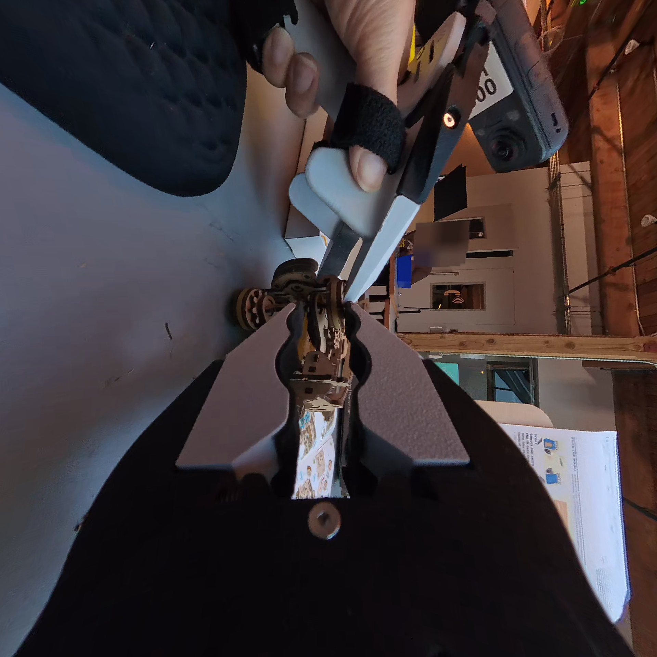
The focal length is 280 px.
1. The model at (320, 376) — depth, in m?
0.153 m
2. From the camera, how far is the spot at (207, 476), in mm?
61 mm
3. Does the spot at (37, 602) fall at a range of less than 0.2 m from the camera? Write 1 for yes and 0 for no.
1
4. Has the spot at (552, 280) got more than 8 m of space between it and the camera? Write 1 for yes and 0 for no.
0
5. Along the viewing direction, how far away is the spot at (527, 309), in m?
4.255 m
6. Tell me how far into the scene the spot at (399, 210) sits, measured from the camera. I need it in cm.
13.7 cm
